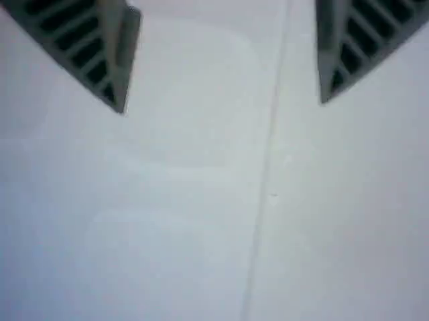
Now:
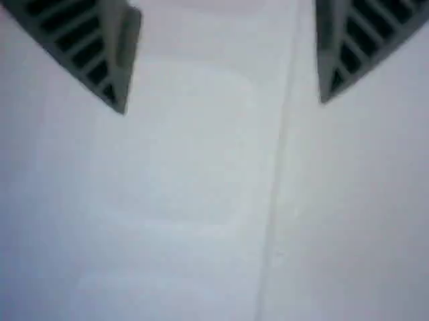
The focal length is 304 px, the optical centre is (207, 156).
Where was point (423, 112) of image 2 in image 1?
[400, 143]
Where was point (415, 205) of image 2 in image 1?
[397, 229]
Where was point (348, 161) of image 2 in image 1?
[334, 188]
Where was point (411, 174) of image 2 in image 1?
[392, 199]
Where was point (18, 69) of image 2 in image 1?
[35, 105]
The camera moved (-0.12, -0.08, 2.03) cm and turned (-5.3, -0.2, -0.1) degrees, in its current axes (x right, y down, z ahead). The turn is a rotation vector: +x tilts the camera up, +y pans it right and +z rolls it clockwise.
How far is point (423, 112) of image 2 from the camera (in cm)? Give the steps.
Match in image 1: (400, 143)
Lens distortion: small
Without the rotation = (400, 143) rotated by (5.3, 0.2, 0.1) degrees = (403, 115)
Disparity in x = 403 - 423 = -20 px
Pixels from centre = 403 - 207 = 196 px
Depth = (focal length · move right - pixels from centre · move ahead) / disparity = (304 · (-0.12) - 196 · 2.03) / (-20) = (-36.48 - 397.88) / (-20) = -434.36 / (-20) = 21.7 cm
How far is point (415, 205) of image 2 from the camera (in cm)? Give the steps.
Match in image 1: (397, 229)
Lens distortion: small
Without the rotation = (397, 229) rotated by (5.3, 0.2, 0.1) degrees = (395, 200)
Disparity in x = 395 - 415 = -20 px
Pixels from centre = 395 - 207 = 188 px
Depth = (focal length · move right - pixels from centre · move ahead) / disparity = (304 · (-0.12) - 188 · 2.03) / (-20) = (-36.48 - 381.64) / (-20) = -418.12 / (-20) = 20.9 cm
